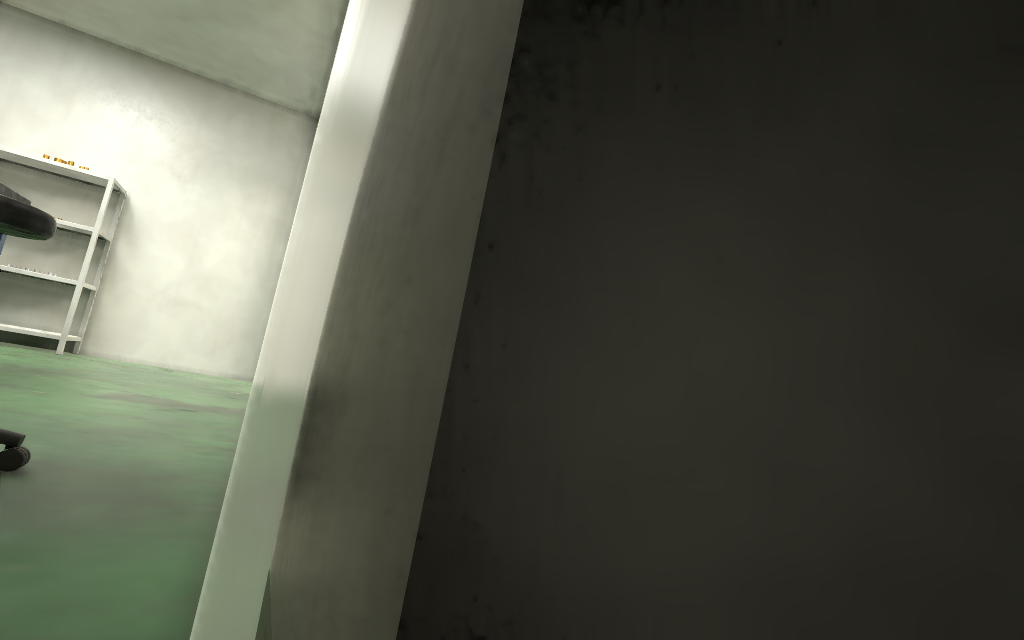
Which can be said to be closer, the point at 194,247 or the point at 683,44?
the point at 683,44

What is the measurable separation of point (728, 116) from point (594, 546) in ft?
0.26

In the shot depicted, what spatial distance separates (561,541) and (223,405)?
322.7 cm

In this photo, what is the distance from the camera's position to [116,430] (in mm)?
1712

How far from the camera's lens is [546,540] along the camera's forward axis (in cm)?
10.9

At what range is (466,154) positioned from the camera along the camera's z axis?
0.23m

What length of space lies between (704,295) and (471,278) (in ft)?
0.38

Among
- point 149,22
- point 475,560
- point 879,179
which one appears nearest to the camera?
point 879,179

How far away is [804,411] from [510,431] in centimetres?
8.1

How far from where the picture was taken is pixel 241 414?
2647 millimetres

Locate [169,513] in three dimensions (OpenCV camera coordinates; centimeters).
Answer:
(-67.9, 38.4, 103.3)

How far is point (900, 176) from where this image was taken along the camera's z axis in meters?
0.06

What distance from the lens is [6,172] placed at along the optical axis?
4380 mm

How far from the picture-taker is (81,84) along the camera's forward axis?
462.7cm

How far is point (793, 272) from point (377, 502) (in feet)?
0.69

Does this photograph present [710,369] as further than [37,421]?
No

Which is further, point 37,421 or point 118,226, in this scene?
point 118,226

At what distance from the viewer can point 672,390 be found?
86 mm

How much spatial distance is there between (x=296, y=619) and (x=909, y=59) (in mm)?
419

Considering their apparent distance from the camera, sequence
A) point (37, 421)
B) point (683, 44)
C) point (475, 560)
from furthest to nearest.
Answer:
point (37, 421) → point (475, 560) → point (683, 44)

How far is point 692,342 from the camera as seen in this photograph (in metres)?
0.09

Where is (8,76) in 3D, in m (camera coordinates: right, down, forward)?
(-4.266, -2.063, 4.414)

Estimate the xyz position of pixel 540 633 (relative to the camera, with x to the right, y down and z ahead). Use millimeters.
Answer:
(6, 62, 104)
